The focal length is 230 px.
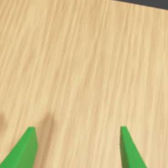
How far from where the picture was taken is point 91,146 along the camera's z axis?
0.687 ft

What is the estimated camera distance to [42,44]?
0.789 ft

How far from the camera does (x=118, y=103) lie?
0.223 m

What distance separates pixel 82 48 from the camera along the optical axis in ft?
0.789

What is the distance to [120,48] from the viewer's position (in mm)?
242

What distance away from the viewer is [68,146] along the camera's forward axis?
20.9 cm

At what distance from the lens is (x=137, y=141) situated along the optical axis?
212 mm

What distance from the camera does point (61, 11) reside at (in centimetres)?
25.4
